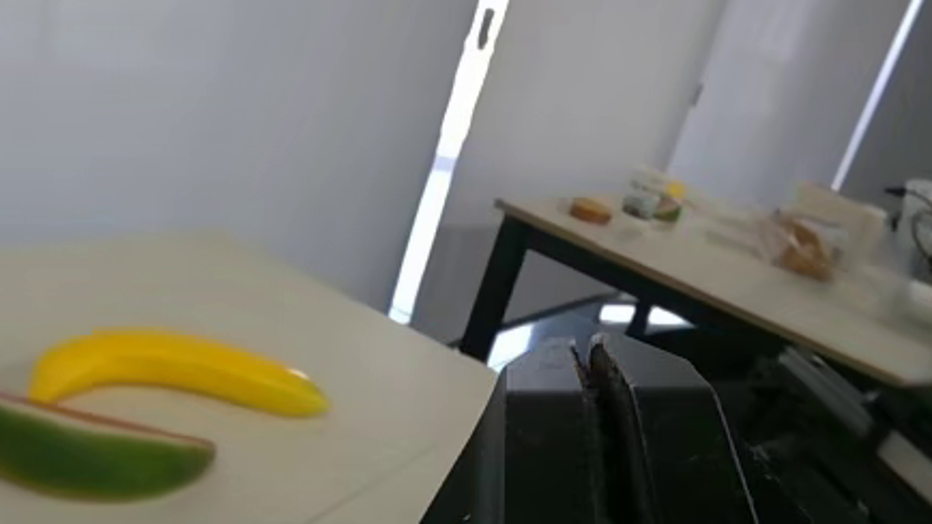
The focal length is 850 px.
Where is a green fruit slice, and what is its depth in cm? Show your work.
Location: (54, 449)
Endpoints: (65, 495), (85, 414)
Span in pixels = sqrt((85 - 65)**2 + (495 - 414)**2) = 83 px
Actual span ~ 4.3 cm
Depth = focal length * actual span / span in pixels = 850 * 4.3 / 83 = 44.0 cm
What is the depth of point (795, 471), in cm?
19.9
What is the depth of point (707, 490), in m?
0.065
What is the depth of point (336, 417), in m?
0.594
